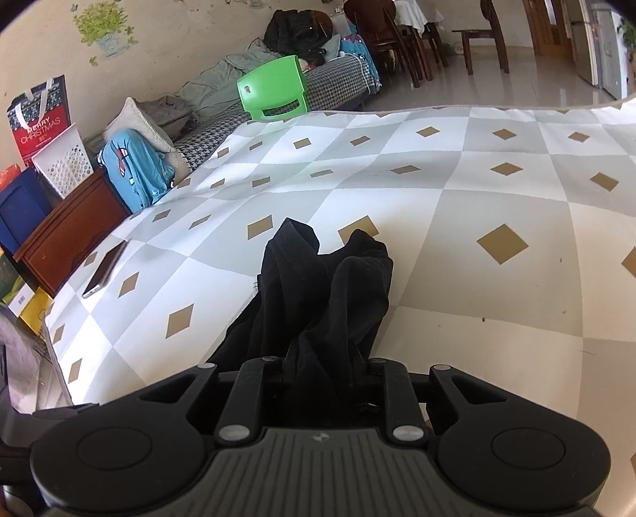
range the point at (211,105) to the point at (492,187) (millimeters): 1466
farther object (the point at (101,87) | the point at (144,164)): point at (101,87)
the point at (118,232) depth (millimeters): 656
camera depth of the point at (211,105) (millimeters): 1285
